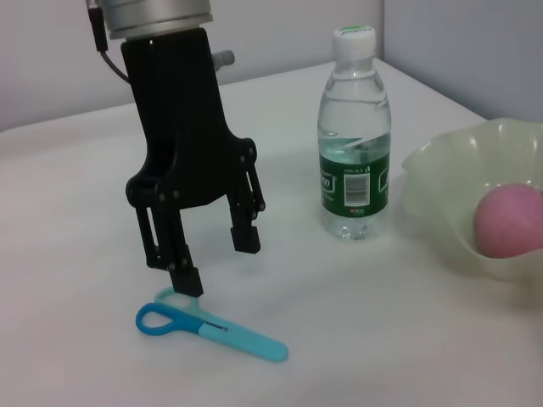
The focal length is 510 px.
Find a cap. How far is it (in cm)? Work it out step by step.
Position in the image: (355, 42)
Edge pixels: (333, 43), (375, 43)
Apparent size = 375 - 333 = 42 px
Actual size ~ 3.1 cm
Distance = focal length * actual size / apparent size = 510 * 3.1 / 42 = 37.6 cm
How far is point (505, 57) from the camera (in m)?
0.608
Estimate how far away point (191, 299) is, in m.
0.414
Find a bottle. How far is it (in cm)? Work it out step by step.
Position in the image: (353, 126)
Edge pixels: (354, 26), (354, 239)
Apparent size = 239 - 26 = 213 px
Actual size ~ 17.9 cm
Distance = focal length * actual size / apparent size = 510 * 17.9 / 213 = 42.9 cm
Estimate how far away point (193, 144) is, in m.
0.313
